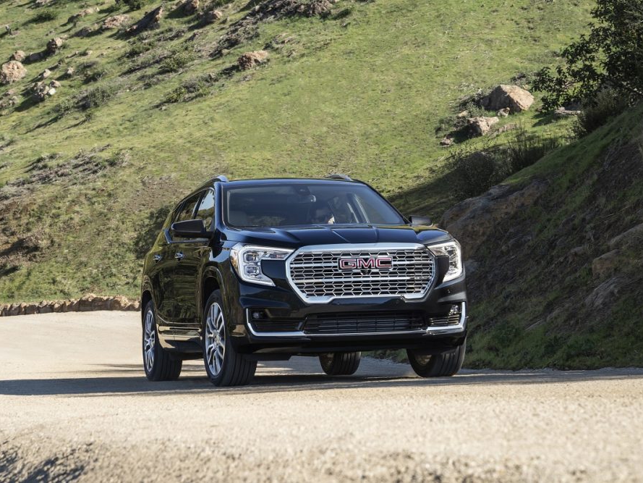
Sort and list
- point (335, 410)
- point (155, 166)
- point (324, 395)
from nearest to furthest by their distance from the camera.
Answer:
point (335, 410) → point (324, 395) → point (155, 166)

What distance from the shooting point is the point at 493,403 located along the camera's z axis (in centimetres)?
622

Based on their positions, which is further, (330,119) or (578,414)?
(330,119)

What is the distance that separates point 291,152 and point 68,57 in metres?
37.2

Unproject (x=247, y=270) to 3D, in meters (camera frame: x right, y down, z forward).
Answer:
(-0.67, 0.26, 8.72)

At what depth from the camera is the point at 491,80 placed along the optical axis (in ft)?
167

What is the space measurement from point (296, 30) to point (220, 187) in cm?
5640

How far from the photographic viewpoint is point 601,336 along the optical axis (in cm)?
1149

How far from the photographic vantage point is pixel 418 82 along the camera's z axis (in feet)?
175

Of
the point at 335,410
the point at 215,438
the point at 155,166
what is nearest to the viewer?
the point at 215,438

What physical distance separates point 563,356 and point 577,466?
7738mm

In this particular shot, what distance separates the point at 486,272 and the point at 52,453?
1223 cm

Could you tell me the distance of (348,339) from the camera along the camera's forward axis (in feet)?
28.4

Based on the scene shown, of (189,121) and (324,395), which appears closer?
(324,395)

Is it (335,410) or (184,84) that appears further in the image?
(184,84)

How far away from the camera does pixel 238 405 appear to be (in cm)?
709

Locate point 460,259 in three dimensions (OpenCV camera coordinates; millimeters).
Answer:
(1349, 176, 9363)

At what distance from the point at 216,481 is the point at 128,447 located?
42.5 inches

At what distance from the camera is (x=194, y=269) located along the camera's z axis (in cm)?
990

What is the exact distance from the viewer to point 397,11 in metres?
63.5

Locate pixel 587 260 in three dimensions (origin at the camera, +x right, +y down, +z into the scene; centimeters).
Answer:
(388, 27, 1405)

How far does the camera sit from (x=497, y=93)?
46940 millimetres

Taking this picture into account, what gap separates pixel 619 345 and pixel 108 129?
165 feet
